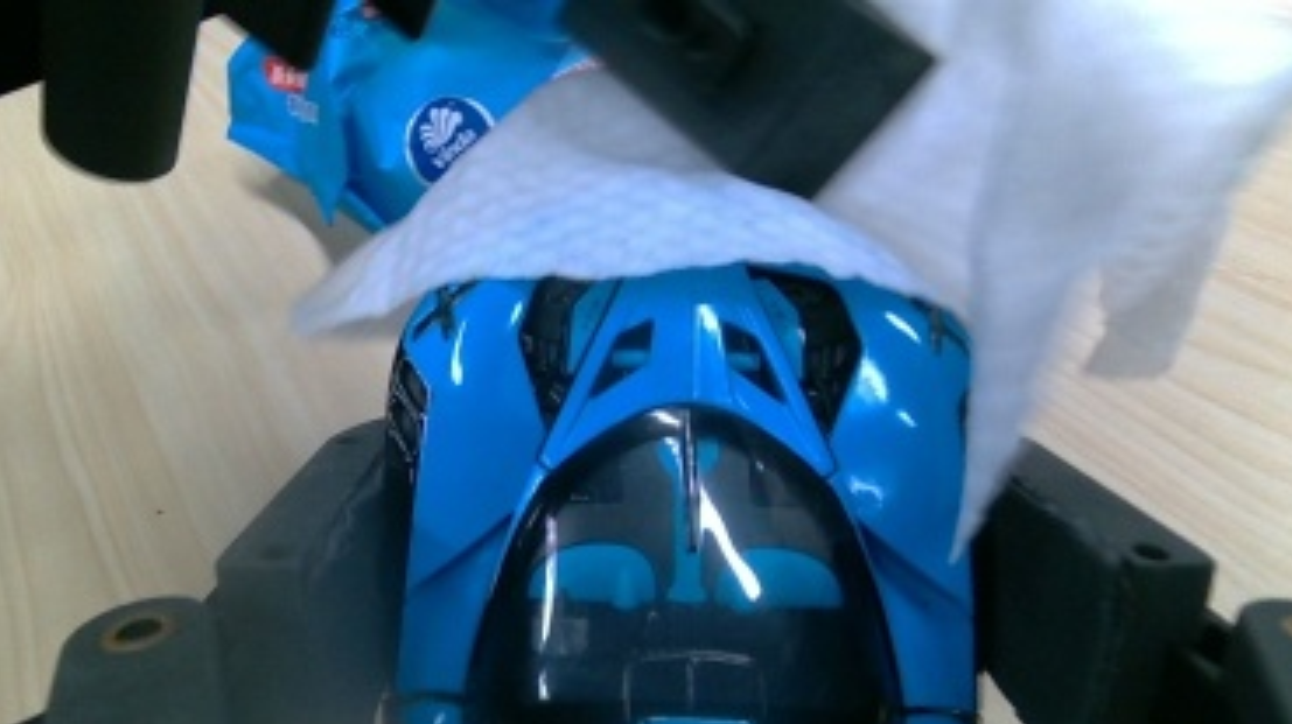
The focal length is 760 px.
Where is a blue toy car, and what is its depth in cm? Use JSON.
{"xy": [688, 673], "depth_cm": 6.8}
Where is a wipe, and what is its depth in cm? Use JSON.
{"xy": [1013, 155], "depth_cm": 9.0}
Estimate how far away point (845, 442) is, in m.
0.07
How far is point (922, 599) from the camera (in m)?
0.07
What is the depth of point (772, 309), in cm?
7.5
